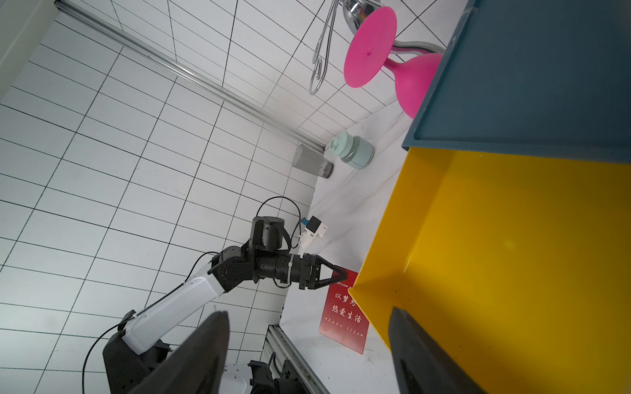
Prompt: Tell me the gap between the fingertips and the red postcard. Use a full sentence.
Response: The gap from the gripper tips to the red postcard is around 17.4 inches.

